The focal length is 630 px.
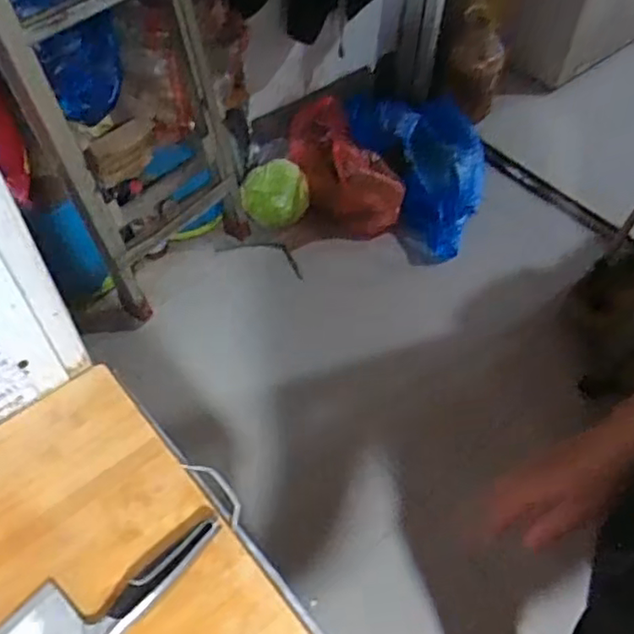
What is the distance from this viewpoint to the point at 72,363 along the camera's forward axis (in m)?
0.640

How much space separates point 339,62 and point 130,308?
89.3 cm

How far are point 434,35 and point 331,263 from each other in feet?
2.481

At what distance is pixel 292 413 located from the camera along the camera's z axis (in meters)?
1.517

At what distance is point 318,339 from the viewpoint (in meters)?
1.594

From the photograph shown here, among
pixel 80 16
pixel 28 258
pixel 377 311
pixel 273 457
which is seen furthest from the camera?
pixel 377 311

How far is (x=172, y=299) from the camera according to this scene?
1592 millimetres

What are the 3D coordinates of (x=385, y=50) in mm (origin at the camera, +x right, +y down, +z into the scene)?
(197, -764, 1794)

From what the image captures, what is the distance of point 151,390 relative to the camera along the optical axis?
146.2 centimetres

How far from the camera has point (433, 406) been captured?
155.5 centimetres

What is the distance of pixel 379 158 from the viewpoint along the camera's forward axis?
1.651 metres

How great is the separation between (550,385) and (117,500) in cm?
121.0

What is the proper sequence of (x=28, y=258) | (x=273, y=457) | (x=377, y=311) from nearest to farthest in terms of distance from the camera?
(x=28, y=258) < (x=273, y=457) < (x=377, y=311)

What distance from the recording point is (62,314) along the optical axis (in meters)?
0.597

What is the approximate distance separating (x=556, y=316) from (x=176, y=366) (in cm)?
94.4

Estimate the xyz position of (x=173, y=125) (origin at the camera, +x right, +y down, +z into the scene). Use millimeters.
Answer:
(-329, -440, 1439)

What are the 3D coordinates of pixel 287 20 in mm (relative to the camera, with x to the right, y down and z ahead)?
(-70, -714, 1510)

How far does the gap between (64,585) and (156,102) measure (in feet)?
3.805

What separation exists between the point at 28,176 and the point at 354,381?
0.872m

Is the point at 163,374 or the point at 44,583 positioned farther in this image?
the point at 163,374

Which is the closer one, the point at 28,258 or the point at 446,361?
the point at 28,258

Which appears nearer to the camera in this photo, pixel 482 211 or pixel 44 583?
pixel 44 583

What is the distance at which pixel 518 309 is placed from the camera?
1597 millimetres
